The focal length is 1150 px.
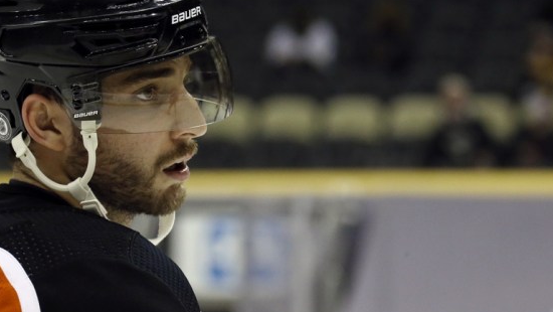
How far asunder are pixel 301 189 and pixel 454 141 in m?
2.63

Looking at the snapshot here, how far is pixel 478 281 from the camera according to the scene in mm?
6442

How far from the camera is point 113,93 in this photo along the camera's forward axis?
1.76m

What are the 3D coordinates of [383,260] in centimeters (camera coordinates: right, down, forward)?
(60, 59, 651)

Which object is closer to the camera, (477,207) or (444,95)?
(477,207)

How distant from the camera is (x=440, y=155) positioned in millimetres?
8954

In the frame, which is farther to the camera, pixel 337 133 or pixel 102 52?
pixel 337 133

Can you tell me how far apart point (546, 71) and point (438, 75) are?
0.99m

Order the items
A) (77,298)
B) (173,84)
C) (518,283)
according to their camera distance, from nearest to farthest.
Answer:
(77,298) → (173,84) → (518,283)

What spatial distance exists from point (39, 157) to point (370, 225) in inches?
191

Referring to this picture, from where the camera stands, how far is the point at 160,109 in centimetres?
182

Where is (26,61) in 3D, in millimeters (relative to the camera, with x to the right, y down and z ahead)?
(-380, -143, 1741)

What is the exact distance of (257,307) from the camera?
6.51 metres

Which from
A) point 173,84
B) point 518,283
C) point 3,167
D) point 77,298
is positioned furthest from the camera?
point 3,167

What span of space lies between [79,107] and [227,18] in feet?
32.2

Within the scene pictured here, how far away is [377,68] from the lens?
10.6 meters

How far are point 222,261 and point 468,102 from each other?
3430 mm

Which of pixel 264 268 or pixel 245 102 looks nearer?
pixel 264 268

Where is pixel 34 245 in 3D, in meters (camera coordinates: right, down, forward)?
(-0.34, 0.12, 1.60)

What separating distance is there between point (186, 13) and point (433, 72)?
884 cm

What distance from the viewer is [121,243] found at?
162 cm

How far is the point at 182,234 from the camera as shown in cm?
654

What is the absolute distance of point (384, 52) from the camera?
419 inches
